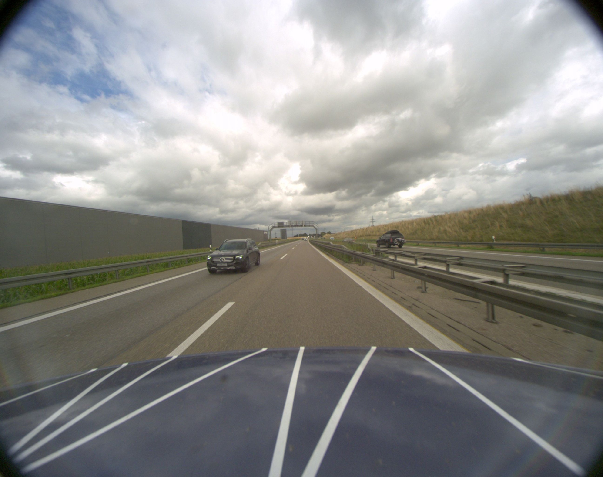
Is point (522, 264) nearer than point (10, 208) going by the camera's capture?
Yes

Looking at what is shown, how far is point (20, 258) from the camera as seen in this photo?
4338 centimetres

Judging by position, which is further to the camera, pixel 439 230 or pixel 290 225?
pixel 290 225

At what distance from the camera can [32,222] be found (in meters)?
45.6

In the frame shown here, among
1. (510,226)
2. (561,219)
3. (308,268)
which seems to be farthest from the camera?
(510,226)

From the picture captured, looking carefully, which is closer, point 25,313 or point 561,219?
point 25,313

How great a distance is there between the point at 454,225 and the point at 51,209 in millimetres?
85024

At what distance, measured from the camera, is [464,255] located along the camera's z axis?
49.2 feet

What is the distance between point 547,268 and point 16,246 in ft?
250

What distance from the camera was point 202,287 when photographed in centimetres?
773

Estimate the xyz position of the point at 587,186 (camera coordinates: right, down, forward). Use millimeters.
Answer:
(29807, -5693, 22133)

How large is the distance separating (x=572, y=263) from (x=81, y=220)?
84.1 m

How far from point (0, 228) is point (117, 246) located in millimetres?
24793

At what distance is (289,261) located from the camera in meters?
15.6

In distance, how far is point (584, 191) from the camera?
2249 centimetres

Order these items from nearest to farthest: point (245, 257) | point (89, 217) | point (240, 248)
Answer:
point (245, 257)
point (240, 248)
point (89, 217)

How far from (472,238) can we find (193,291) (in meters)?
34.2

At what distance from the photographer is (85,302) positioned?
6346mm

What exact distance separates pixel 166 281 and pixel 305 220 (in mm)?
54034

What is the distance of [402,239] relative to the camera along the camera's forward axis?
22.6 m

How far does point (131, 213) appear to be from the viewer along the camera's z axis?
7104cm

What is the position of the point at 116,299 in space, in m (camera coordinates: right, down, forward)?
(-5.79, 1.81, 6.58)

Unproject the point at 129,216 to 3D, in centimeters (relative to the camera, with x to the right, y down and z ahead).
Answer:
(-5725, -789, 7018)
